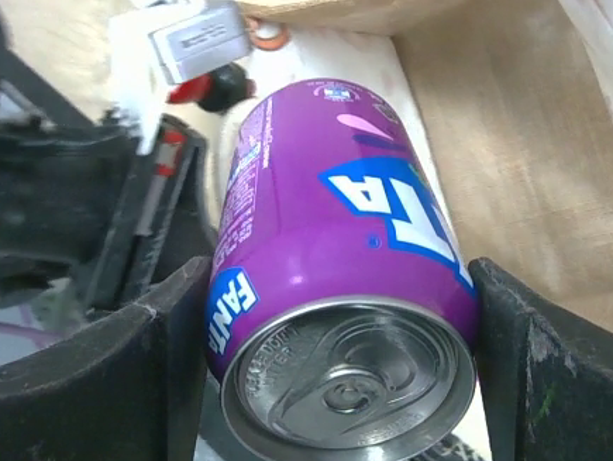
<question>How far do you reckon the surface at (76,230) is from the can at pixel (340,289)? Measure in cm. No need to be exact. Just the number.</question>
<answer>17</answer>
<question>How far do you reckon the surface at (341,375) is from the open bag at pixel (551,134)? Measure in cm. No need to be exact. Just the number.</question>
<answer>28</answer>
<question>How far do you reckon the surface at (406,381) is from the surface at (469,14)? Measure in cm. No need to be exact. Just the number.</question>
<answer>30</answer>
